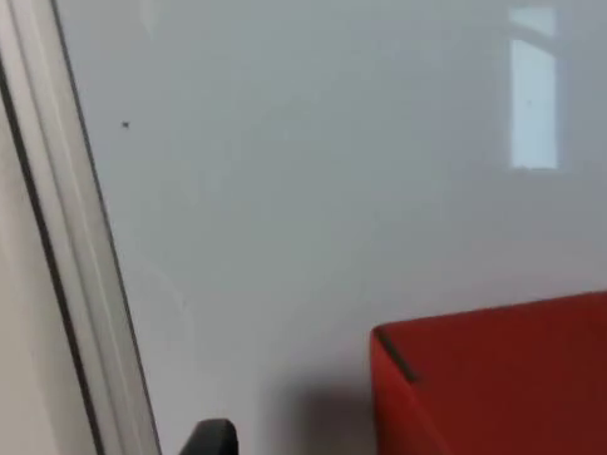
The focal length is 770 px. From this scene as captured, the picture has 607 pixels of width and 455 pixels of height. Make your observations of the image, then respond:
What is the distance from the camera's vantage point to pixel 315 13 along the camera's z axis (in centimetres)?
13.8

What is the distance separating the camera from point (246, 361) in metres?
0.149

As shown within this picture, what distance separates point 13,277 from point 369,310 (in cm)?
6.7

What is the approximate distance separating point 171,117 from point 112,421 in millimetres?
60

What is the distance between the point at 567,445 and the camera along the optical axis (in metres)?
0.104

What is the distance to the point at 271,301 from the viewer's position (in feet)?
0.483

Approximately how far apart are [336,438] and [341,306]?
0.092 ft

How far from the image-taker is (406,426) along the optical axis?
125 mm

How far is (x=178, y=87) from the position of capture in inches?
5.35

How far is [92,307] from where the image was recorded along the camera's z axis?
0.142 m

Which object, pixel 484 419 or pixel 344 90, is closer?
pixel 484 419

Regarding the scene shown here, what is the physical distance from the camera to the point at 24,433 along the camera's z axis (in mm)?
147

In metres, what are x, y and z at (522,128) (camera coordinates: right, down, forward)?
(0.041, -0.019, 0.149)

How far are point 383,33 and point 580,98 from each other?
41 mm

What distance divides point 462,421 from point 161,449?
0.066 m

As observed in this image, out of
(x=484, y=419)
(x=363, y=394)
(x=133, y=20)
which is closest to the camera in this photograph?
(x=484, y=419)

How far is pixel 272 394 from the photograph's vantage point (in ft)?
0.497

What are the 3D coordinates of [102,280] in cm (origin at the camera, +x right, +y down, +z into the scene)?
(-3.7, 1.0, 14.1)

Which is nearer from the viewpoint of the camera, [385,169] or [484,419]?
[484,419]

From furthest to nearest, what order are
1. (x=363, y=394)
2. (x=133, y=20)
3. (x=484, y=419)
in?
(x=363, y=394)
(x=133, y=20)
(x=484, y=419)

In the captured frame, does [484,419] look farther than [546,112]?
No

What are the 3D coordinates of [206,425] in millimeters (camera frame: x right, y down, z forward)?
(-14, 29, 111)

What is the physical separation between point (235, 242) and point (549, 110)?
65 millimetres
